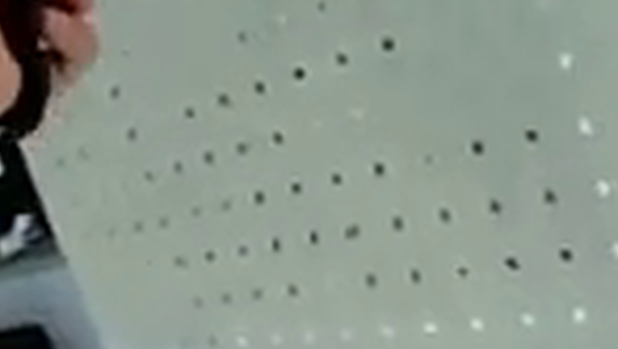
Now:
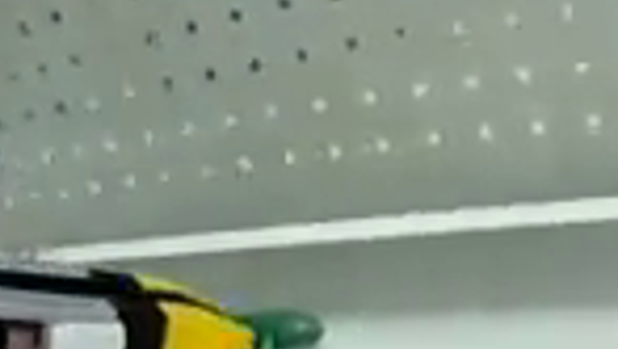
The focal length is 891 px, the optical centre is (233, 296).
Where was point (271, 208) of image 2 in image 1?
out of view
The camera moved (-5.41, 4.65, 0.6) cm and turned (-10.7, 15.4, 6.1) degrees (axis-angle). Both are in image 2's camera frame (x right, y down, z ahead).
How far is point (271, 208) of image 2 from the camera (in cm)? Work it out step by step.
Match in image 1: out of view, so can't triangulate
Depth ≈ 47.1 cm
